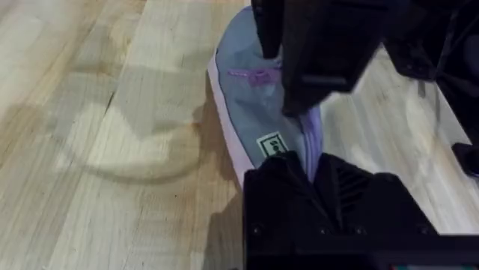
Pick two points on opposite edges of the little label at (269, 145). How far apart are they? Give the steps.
Real size ≈ 1.9 cm
Edge pixels: (261, 149), (283, 140)
Apparent size = sqrt((283 - 261)^2 + (149 - 140)^2) = 24 px
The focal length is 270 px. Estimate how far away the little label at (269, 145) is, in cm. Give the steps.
Distance = focal length * real size / apparent size = 270 * 1.9 / 24 = 21.4 cm
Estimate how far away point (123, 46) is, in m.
0.311
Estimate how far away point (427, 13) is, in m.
0.414
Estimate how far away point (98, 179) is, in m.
0.219
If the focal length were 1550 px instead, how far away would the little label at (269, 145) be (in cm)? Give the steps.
Distance = focal length * real size / apparent size = 1550 * 1.9 / 24 = 122.7 cm
